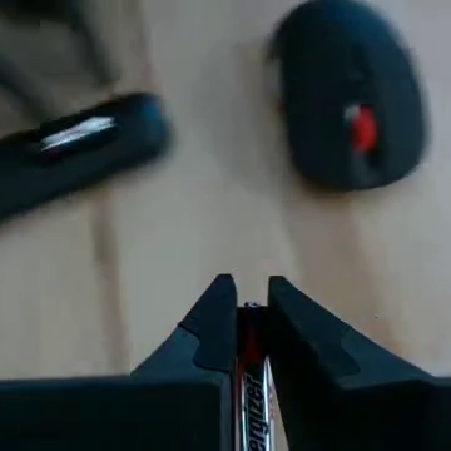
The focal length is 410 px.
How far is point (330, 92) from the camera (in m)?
0.166
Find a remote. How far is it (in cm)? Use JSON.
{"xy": [25, 169], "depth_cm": 18.4}
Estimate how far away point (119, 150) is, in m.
0.190
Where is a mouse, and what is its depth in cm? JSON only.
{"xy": [348, 107], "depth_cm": 16.3}
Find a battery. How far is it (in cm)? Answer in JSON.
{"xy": [251, 375], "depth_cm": 8.9}
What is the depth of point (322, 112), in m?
0.167
